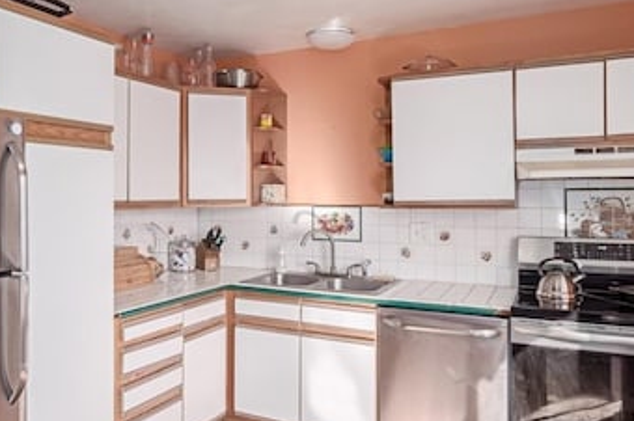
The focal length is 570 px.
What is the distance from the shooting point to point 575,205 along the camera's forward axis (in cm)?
325

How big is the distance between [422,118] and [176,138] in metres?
1.47

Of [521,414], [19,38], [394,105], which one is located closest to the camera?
[19,38]

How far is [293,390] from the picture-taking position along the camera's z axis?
329 cm

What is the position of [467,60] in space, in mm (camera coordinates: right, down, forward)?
(867, -894, 3446)

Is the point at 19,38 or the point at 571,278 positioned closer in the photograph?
the point at 19,38

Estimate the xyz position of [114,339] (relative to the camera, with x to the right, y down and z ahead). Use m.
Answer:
(-0.92, 0.58, 2.52)

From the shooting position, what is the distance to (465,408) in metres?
2.92

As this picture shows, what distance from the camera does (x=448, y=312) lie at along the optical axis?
292cm

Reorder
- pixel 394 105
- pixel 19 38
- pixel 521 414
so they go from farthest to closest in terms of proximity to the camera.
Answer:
1. pixel 394 105
2. pixel 521 414
3. pixel 19 38

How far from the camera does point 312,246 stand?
3.87 metres

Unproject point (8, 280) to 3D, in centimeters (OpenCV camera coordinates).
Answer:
(-97, 22, 169)

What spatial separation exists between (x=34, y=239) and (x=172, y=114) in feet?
5.03

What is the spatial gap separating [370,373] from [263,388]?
64cm

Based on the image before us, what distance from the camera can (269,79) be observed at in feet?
12.9

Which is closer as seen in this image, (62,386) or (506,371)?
(62,386)

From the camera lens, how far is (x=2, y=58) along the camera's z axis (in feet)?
6.31

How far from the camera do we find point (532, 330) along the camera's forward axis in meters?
2.75

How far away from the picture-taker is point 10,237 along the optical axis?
67.1 inches

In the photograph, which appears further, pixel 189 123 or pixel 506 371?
pixel 189 123

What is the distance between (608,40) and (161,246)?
2.86 m

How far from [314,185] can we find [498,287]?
1274 mm

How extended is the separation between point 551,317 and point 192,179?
209 cm
